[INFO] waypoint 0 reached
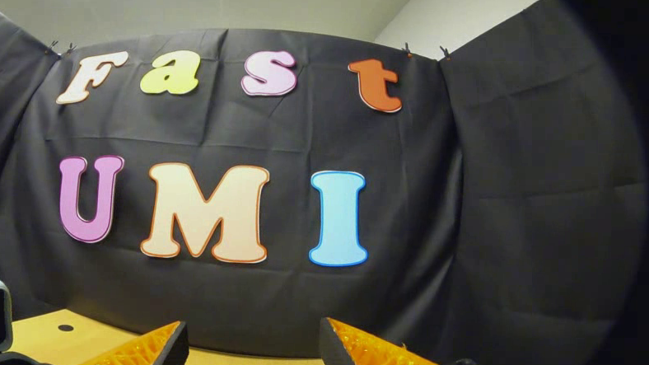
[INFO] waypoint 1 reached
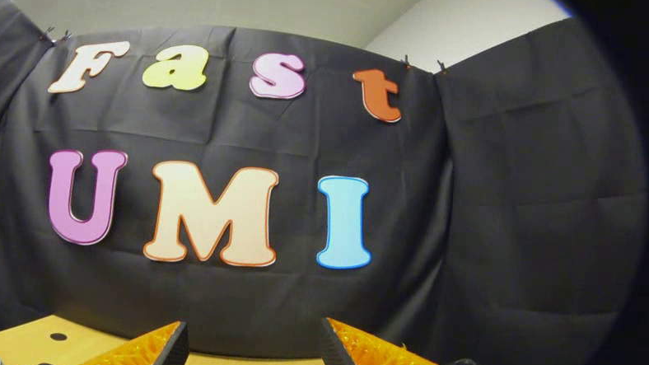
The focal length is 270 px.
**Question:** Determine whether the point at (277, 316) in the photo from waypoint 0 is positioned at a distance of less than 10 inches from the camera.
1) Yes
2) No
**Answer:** 2

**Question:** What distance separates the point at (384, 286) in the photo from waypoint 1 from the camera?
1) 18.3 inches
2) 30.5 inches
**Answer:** 2

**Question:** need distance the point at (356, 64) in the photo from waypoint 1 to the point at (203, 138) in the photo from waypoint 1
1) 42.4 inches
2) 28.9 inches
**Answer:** 2

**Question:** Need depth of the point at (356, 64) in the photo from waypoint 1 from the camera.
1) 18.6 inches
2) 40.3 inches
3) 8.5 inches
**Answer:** 2

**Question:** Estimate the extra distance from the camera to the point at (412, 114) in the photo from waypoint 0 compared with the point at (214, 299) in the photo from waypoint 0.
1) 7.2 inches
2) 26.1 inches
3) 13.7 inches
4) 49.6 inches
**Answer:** 3

